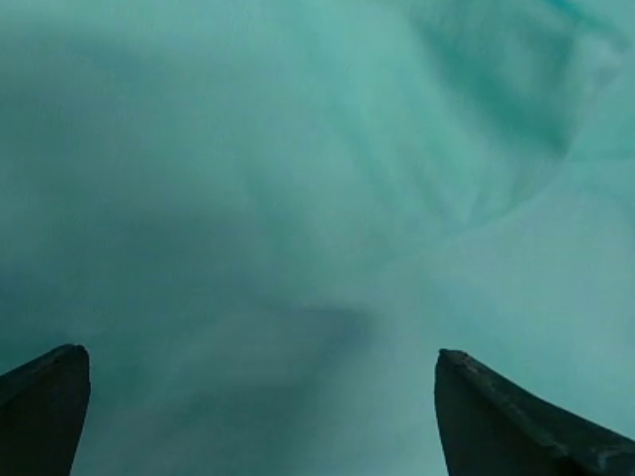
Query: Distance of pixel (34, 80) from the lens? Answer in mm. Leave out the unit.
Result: 146
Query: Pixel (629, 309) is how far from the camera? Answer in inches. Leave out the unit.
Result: 9.1
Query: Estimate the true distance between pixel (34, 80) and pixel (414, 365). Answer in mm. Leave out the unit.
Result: 140
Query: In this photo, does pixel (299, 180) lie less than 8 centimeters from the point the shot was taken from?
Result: no
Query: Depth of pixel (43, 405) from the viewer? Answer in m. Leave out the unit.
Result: 0.119
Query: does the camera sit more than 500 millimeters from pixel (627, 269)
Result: no
